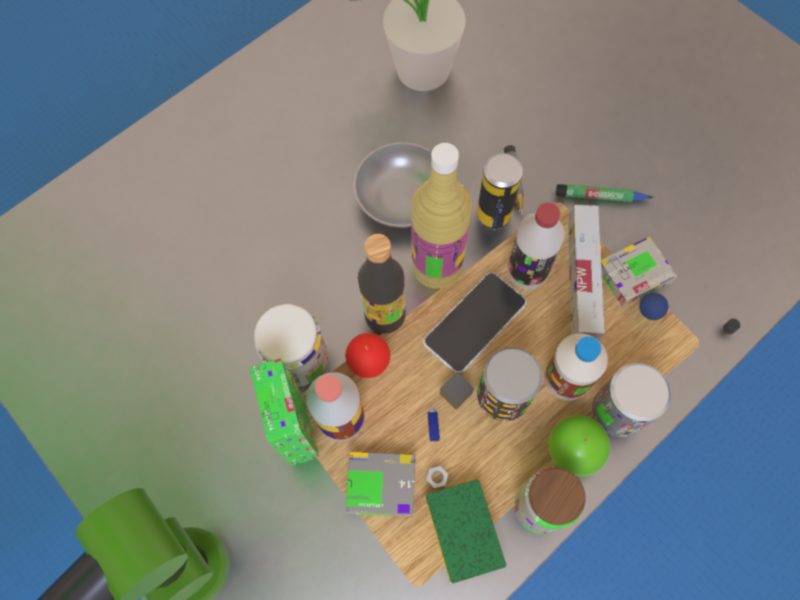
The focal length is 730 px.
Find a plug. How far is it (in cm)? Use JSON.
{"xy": [433, 425], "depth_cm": 100.0}
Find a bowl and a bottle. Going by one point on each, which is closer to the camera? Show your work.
Bowl: pixel (392, 182), depth ≈ 114.3 cm
Bottle: pixel (536, 247), depth ≈ 95.6 cm
Depths: 95.6 < 114.3
Closer to the camera: bottle
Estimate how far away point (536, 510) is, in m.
0.839
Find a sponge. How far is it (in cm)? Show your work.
Location: (465, 531)
Edges: (452, 487), (478, 575)
Size in the image = sqrt((478 - 452)^2 + (575 - 487)^2) = 92 px
Real size ≈ 11.0 cm
Depth = focal length * real size / size in the image = 730 * 11.0 / 92 = 87.3 cm
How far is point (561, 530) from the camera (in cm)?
95.3
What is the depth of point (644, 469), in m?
1.679
